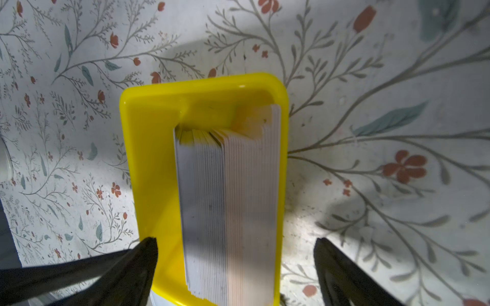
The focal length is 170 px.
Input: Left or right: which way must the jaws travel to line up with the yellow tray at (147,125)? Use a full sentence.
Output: Horizontally, the yellow tray is offset from the gripper to the left.
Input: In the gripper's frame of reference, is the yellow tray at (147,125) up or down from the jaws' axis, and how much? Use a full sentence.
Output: The gripper's vertical error to the yellow tray at (147,125), expressed in its own frame, is 5.1 centimeters up.
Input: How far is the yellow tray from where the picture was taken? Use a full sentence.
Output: The distance between the camera and the yellow tray comes out to 10.9 centimeters.
